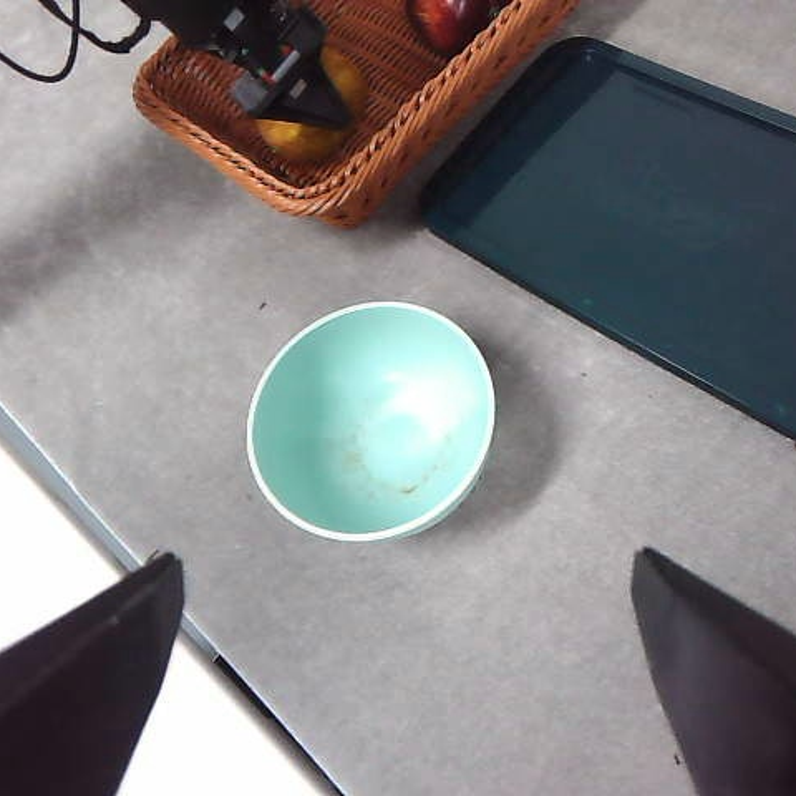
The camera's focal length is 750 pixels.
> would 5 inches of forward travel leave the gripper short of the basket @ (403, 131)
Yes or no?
Yes
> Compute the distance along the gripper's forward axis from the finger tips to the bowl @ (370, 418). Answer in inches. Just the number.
10.5
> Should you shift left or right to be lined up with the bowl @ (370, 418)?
left
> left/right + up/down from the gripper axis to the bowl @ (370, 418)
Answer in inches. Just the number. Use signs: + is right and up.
(-0.8, -3.4)
